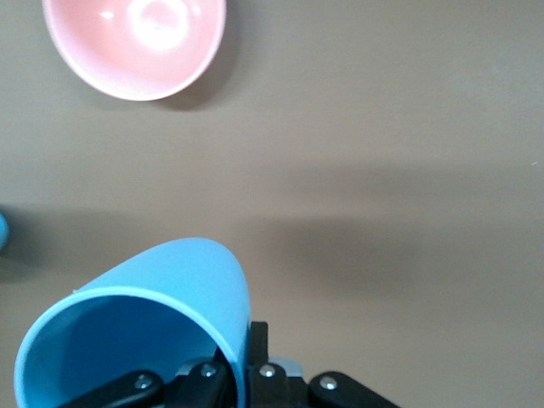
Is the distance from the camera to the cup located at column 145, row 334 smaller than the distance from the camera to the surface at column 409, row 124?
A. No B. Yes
B.
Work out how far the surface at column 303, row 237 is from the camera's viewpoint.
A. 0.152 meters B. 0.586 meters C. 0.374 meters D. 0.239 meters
C.
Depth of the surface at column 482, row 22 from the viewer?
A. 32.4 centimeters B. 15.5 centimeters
A.
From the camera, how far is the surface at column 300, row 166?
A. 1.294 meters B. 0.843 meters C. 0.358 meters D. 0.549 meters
C.
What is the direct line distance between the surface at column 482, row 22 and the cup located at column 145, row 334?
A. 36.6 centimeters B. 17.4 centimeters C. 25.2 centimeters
A.
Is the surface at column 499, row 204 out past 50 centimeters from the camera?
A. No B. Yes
A.
